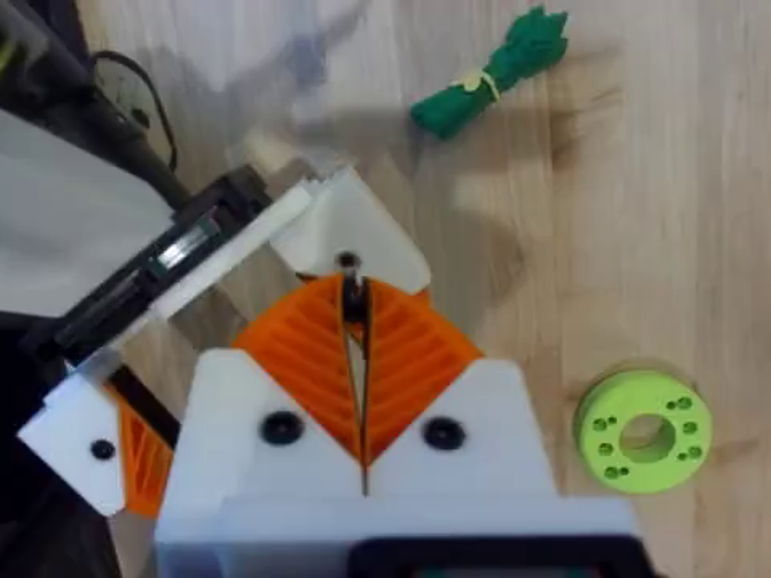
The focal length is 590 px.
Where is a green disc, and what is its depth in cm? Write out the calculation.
Location: (641, 468)
Edge pixels: (575, 431), (710, 431)
Span in pixels = 710 - 575 = 135 px
True span: about 9.0 cm
Distance = focal length * true span / span in pixels = 590 * 9.0 / 135 = 39.3 cm
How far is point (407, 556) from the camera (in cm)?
9.4
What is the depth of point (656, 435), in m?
0.421
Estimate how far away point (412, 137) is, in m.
0.380
